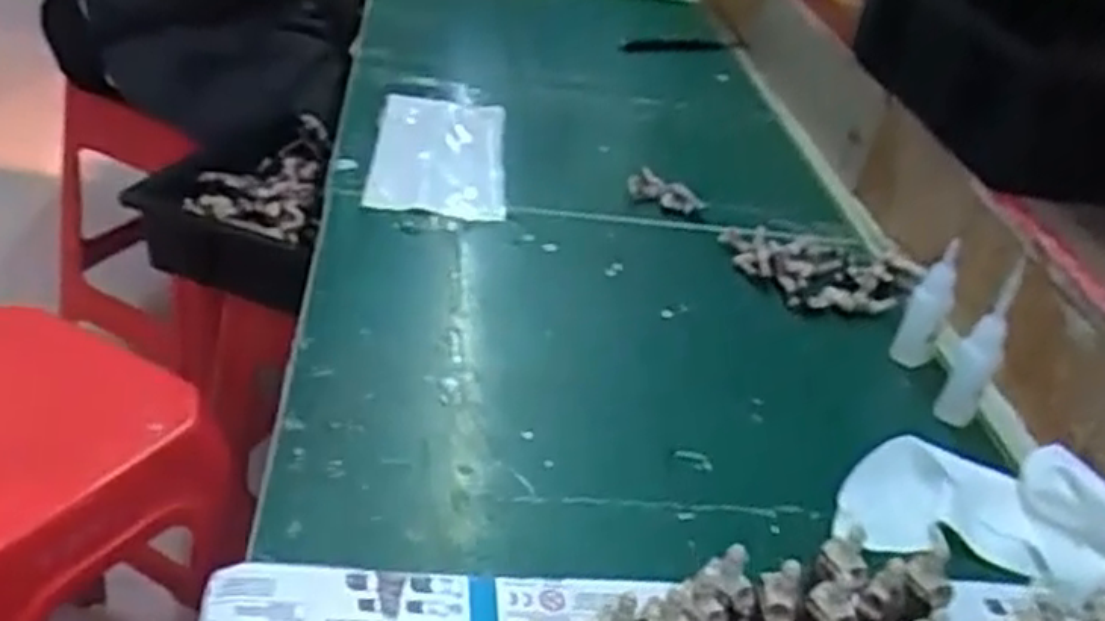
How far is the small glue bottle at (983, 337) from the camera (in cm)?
61.1
